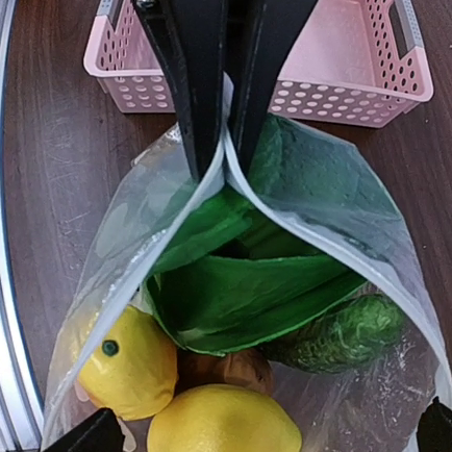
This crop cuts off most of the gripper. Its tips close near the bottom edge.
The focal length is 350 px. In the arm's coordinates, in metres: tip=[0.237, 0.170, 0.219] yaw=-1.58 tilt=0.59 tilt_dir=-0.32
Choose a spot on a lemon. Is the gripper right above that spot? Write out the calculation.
Lemon: at (222, 438)
Going straight down, the gripper lands at: (236, 369)
Offset right in the picture ≈ -0.011 m
Offset up in the picture ≈ -0.026 m
Picture right, in the arm's axes = (cos(yaw), sin(yaw)) = (cos(-1.58), sin(-1.58)) = (-0.009, -1.000)
Picture up, in the arm's axes = (-sin(yaw), cos(yaw)) = (1.000, -0.009)
Move = offset right * picture right + offset up * picture up = -0.011 * (-0.009, -1.000) + (-0.026) * (1.000, -0.009) = (-0.026, 0.011) m
Target = tip + move = (0.237, 0.170) + (-0.026, 0.011) = (0.211, 0.181) m
Distance to move = sqrt((-0.026)^2 + 0.011^2) = 0.028 m
Lined up (within 0.02 m)? 0.028 >= 0.02, so no
